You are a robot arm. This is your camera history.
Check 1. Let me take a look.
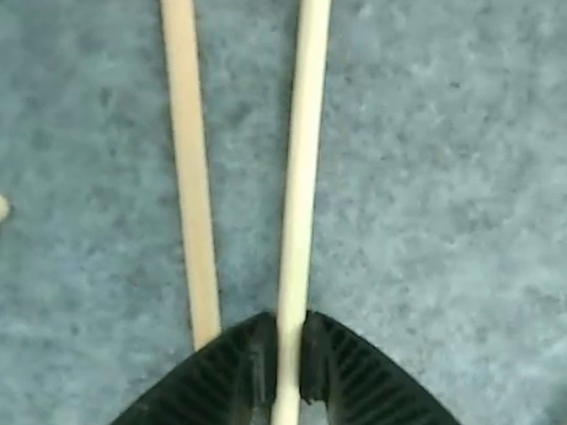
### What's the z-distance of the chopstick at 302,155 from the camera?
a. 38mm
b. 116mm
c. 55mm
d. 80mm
b. 116mm

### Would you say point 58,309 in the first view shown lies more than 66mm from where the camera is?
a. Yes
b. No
a. Yes

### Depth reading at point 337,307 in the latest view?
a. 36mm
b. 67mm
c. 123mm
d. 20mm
c. 123mm

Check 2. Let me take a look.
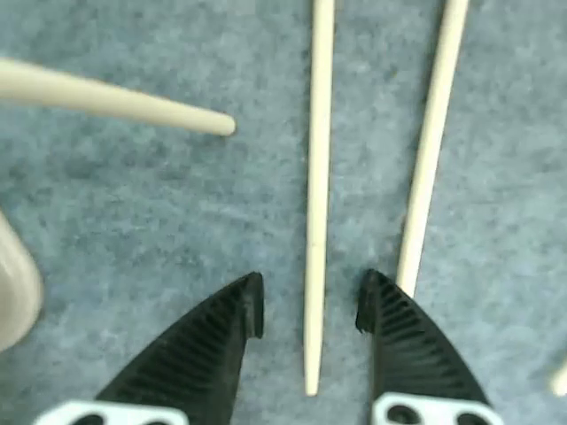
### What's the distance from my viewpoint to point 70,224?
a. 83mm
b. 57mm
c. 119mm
c. 119mm

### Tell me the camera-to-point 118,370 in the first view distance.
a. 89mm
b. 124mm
b. 124mm

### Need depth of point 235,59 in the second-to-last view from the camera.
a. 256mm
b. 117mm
b. 117mm

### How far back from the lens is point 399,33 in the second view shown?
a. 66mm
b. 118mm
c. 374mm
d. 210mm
b. 118mm

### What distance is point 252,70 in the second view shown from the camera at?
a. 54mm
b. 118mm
b. 118mm

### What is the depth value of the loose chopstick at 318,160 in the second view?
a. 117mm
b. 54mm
a. 117mm

